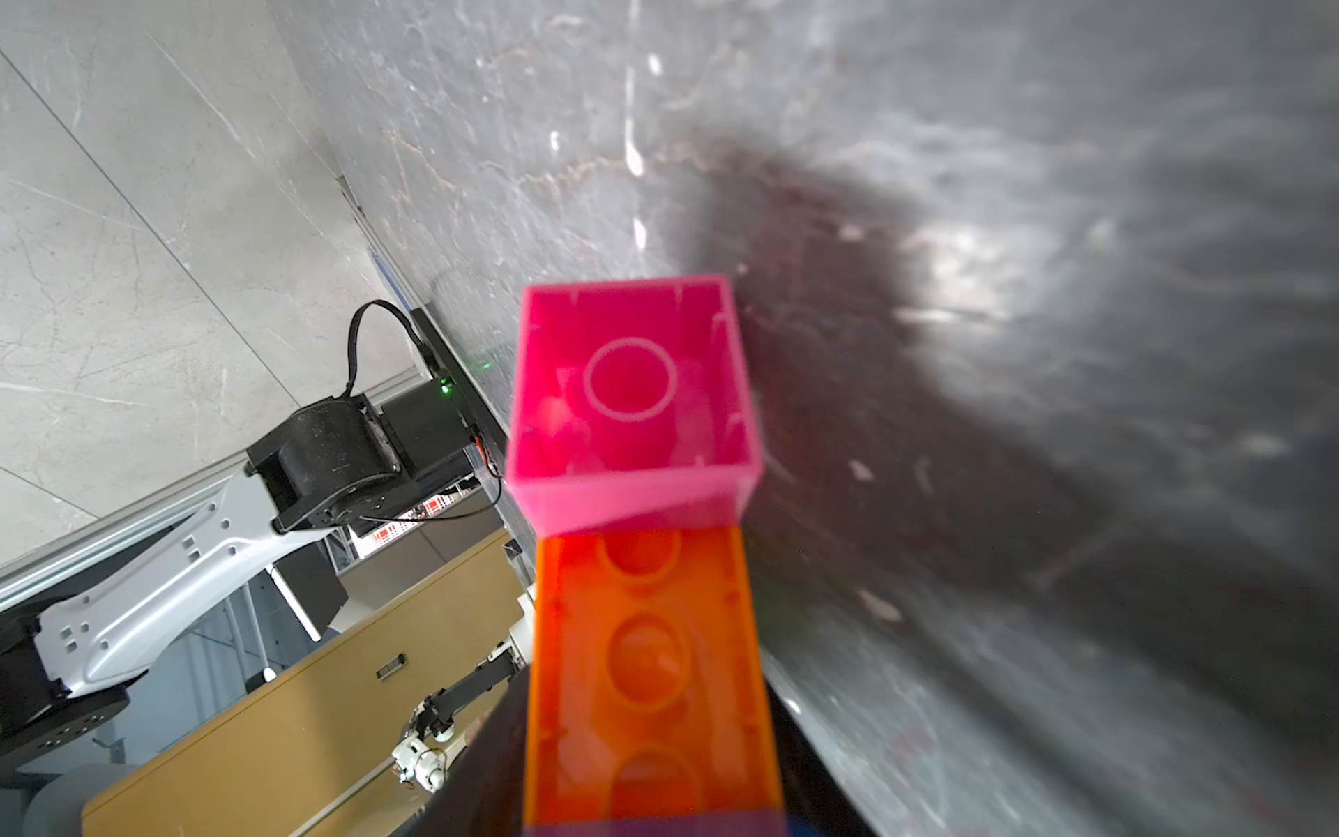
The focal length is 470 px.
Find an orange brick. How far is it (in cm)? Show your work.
Location: (648, 739)
Opposite edges: (530, 682), (759, 666)
Apparent size = sqrt((759 - 530)^2 + (682 - 666)^2) = 230 px
Real size ≈ 3.3 cm
Distance from the camera = focal length * real size / apparent size = 470 * 3.3 / 230 = 6.7 cm
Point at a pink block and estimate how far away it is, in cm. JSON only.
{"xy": [634, 431], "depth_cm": 6.9}
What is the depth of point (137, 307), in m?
0.480
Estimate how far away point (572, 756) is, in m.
0.065
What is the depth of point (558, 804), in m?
0.063
